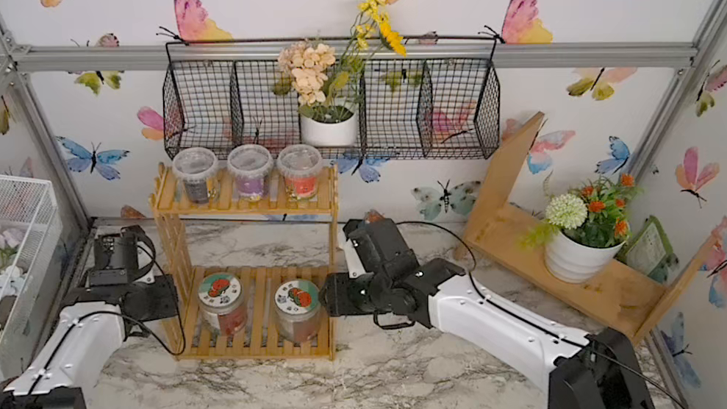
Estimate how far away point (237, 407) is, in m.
0.956
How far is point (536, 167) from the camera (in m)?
1.153
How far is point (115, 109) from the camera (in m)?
1.051
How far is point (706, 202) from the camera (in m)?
0.972
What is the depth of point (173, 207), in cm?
87.3
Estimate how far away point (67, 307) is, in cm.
64.5
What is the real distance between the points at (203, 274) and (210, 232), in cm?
13.4
